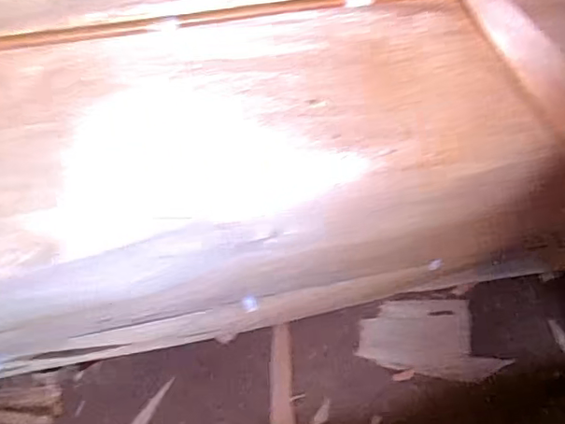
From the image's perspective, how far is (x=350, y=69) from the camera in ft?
1.518

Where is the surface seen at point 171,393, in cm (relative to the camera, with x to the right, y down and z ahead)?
(-21.6, 35.3, 104.8)

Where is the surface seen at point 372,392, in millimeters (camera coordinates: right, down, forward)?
(174, 351, 1050)

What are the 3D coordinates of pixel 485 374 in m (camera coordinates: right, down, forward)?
(0.394, 0.315, 1.053)

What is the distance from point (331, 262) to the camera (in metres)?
0.699

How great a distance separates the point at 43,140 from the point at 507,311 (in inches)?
37.71

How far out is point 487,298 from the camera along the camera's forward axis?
110.6cm

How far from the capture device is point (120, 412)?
103.9 cm

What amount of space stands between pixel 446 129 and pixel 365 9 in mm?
124

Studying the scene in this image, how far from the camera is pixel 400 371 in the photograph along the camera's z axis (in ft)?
3.483

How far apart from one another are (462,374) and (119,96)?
2.901 ft

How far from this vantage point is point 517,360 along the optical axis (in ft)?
3.469

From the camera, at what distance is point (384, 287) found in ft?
2.802

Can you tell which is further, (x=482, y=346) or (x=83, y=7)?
(x=482, y=346)

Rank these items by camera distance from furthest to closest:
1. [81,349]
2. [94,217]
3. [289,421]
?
[289,421]
[81,349]
[94,217]

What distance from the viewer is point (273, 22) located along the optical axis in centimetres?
46.2

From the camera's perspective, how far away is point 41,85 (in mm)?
441

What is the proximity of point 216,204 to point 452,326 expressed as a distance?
79.1 cm

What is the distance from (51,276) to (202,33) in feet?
0.830

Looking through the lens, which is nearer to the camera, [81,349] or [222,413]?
[81,349]

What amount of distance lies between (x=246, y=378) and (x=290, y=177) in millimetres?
713

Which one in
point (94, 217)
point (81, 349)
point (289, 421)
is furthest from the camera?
point (289, 421)

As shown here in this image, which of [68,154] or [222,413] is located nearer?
[68,154]
